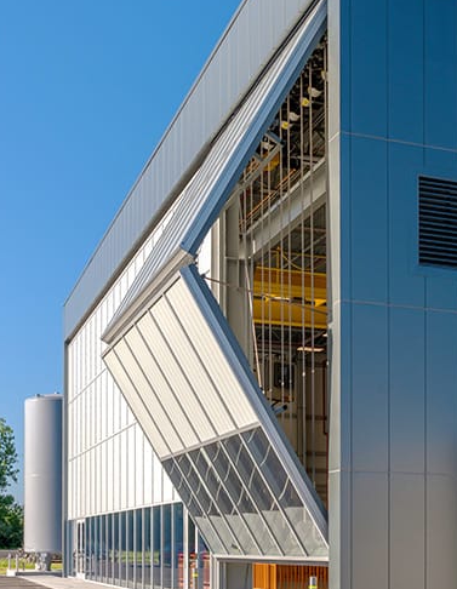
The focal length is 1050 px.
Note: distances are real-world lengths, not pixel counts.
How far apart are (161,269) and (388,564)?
20.6ft

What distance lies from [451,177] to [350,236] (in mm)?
2361

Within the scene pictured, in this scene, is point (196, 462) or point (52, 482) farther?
point (52, 482)

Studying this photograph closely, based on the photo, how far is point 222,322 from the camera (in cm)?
1820

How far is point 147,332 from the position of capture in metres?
21.2

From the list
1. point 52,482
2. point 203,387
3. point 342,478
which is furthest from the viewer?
point 52,482

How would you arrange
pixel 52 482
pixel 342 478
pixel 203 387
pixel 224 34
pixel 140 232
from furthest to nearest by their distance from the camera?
pixel 52 482
pixel 140 232
pixel 224 34
pixel 203 387
pixel 342 478

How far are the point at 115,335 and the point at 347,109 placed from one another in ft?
26.8

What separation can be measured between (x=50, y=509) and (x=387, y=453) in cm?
3769

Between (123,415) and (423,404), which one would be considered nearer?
(423,404)

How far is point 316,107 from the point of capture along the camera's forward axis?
22.0 metres

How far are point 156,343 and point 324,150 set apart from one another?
577 centimetres

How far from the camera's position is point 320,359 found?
1304 inches

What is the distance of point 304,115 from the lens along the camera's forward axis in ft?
73.2

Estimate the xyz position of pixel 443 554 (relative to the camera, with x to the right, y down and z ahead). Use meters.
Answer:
(3.49, 4.24, 17.13)

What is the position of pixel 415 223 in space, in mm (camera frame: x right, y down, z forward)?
(3185, -1210, 17952)

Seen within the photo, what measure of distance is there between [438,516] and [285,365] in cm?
1502

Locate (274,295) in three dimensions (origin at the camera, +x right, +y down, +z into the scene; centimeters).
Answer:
(117, 2, 2673)

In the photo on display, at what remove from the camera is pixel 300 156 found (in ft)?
72.3

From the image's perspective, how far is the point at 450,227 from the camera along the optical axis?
59.9 ft

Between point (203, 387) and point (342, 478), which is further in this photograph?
point (203, 387)

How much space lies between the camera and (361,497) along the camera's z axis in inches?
657

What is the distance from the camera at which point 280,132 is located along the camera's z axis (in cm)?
2229
